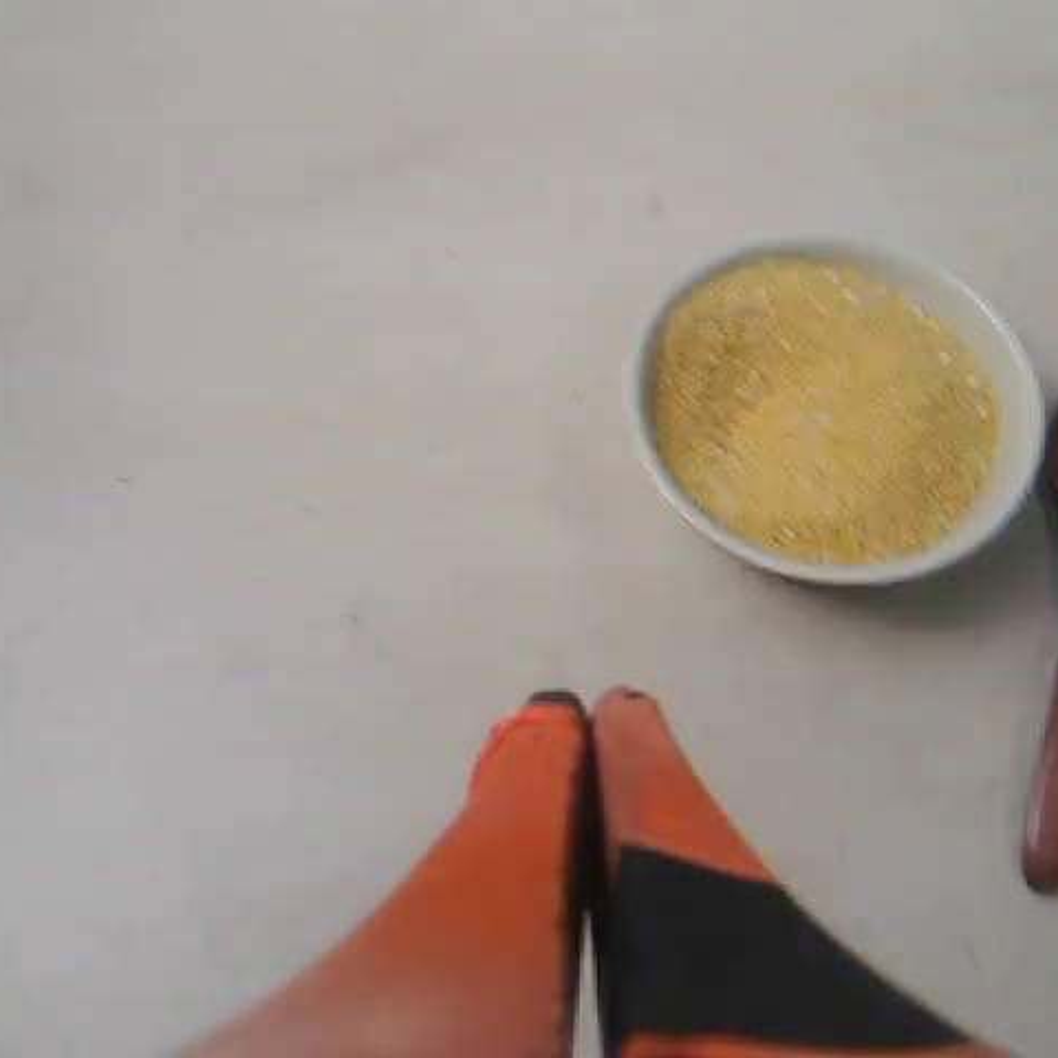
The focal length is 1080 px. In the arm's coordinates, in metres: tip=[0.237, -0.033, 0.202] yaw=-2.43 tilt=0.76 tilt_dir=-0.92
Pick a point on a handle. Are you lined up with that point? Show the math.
Handle: pixel (1054, 827)
Spot straight below the gripper: (547, 878)
Gap right in the image ≈ 0.145 m
Gap up in the image ≈ 0.014 m
Image right, in the arm's axes = (cos(yaw), sin(yaw)) = (cos(-2.43), sin(-2.43)) = (-0.757, -0.653)
Image up, in the arm's axes = (-sin(yaw), cos(yaw)) = (0.653, -0.757)
Move = gap right × image right + gap up × image up = 0.145 × (-0.757, -0.653) + 0.014 × (0.653, -0.757) = (-0.101, -0.105) m
Goal = tip + move = (0.237, -0.033) + (-0.101, -0.105) = (0.136, -0.138) m
Length of the move = √((-0.101)² + (-0.105)²) = 0.146 m
Lined up (within 0.02 m)? 0.146 ≥ 0.02, so no
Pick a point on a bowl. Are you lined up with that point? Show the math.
Bowl: pixel (922, 281)
Spot straight below the gripper: (547, 878)
Gap right in the image ≈ 0.117 m
Gap up in the image ≈ 0.179 m
Image right, in the arm's axes = (cos(yaw), sin(yaw)) = (cos(-2.43), sin(-2.43)) = (-0.757, -0.653)
Image up, in the arm's axes = (-sin(yaw), cos(yaw)) = (0.653, -0.757)
Move = gap right × image right + gap up × image up = 0.117 × (-0.757, -0.653) + 0.179 × (0.653, -0.757) = (0.028, -0.212) m
Goal = tip + move = (0.237, -0.033) + (0.028, -0.212) = (0.265, -0.245) m
Length of the move = √(0.028² + (-0.212)²) = 0.214 m
Lined up (within 0.02 m)? 0.214 ≥ 0.02, so no
